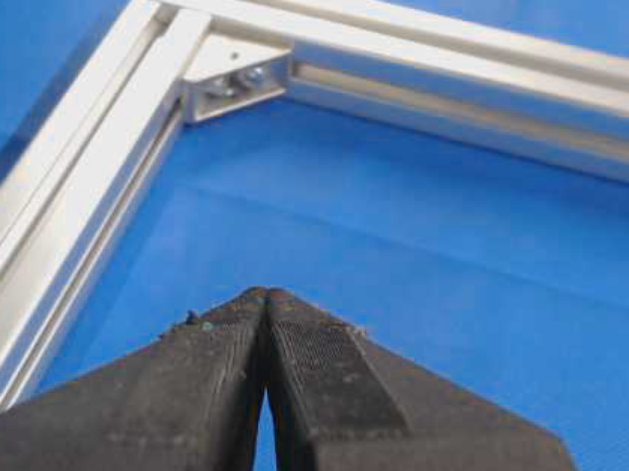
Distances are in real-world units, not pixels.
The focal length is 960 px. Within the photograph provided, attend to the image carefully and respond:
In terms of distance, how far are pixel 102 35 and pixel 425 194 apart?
0.137 m

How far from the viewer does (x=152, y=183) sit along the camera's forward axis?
0.309 meters

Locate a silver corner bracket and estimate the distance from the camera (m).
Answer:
(236,80), 0.323 m

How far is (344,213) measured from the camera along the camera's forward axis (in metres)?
0.310

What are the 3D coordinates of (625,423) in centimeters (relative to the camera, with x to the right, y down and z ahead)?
(8.6, 5.2, 26.8)

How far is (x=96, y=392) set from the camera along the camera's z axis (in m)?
0.086

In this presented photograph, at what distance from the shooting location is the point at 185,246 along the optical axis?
293 millimetres

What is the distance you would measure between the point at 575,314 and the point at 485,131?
0.241ft

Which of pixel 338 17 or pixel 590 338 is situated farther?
pixel 338 17

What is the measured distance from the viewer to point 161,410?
80mm

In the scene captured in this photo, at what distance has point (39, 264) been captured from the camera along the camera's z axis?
0.251m

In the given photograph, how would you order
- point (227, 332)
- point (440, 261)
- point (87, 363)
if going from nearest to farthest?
point (227, 332) < point (87, 363) < point (440, 261)

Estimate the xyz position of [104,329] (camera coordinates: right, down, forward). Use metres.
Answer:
(-0.060, 0.027, 0.268)

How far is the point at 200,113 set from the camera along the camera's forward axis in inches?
12.73

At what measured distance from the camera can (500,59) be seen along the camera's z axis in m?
0.332

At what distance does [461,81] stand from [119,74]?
11.3 cm

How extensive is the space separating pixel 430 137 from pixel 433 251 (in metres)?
0.054

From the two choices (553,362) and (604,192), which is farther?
(604,192)
